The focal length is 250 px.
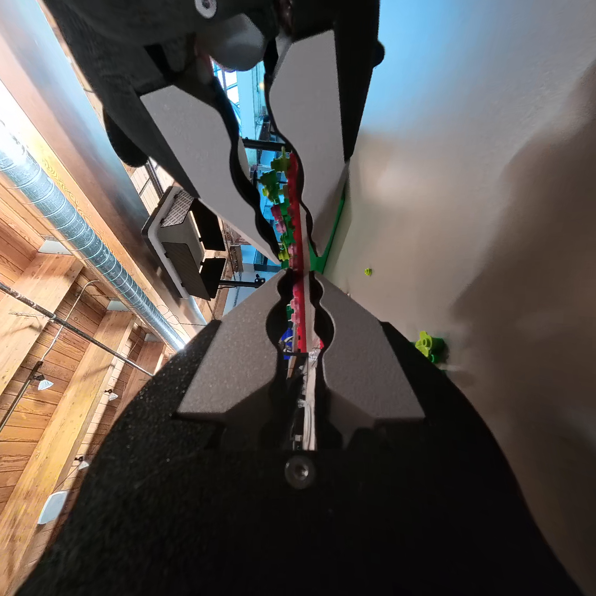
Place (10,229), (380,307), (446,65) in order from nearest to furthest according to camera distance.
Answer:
(446,65)
(380,307)
(10,229)

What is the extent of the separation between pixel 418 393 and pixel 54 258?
11.675ft

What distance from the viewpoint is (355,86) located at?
0.286 feet

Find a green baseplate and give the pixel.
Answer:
[320,263]

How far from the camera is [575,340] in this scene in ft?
0.234

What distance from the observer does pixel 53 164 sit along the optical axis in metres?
2.057

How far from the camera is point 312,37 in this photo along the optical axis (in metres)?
0.077

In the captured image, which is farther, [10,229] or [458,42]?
[10,229]

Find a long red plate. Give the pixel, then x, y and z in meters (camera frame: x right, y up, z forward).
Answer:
[299,245], at (0.001, 0.029, 0.140)

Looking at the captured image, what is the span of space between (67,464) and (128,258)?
2.375m

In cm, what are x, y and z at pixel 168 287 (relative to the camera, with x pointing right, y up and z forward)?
(-214.8, 17.7, 413.4)

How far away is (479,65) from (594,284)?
0.124 meters

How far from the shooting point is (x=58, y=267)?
251.0 centimetres

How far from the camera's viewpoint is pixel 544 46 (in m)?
0.090

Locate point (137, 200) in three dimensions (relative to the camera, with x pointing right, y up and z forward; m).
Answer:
(-1.543, 0.933, 2.397)

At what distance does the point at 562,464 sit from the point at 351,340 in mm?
67

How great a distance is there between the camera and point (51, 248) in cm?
258.5

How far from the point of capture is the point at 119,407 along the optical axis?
13.374 ft

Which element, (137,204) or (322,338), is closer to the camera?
(322,338)

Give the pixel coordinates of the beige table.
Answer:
(451, 193)
